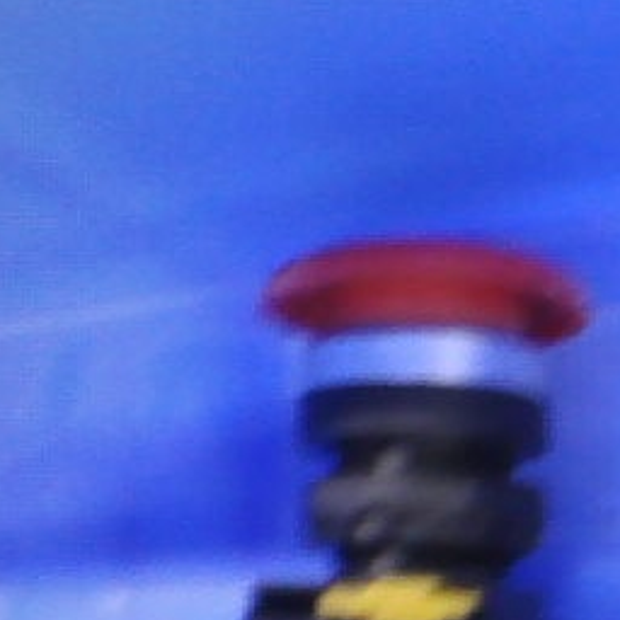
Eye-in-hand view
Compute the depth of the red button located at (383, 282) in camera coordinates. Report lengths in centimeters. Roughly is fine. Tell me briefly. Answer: Looking through the camera, the red button located at (383, 282) is about 13 centimeters away.
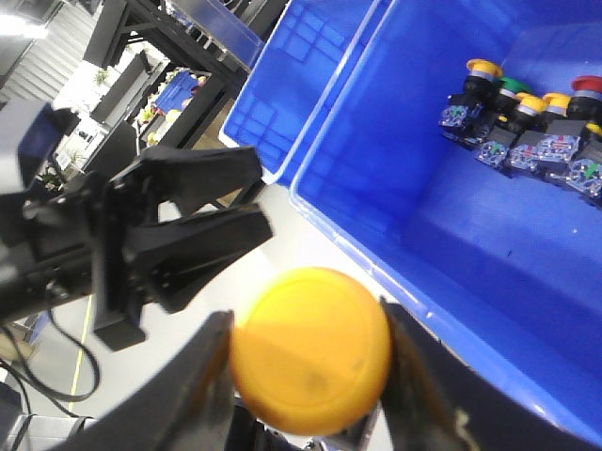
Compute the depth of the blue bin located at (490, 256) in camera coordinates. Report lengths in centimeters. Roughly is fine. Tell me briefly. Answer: Looking through the camera, the blue bin located at (490, 256) is about 46 centimeters away.
